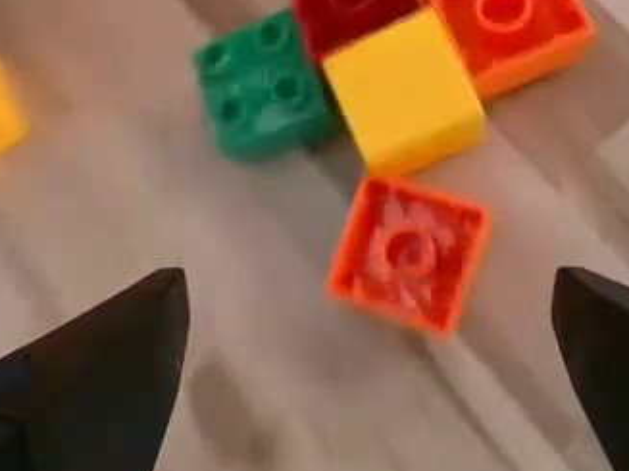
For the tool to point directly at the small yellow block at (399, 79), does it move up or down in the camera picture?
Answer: Up.
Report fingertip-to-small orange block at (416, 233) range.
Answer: 0.044 m.
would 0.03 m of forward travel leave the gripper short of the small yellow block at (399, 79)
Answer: Yes.
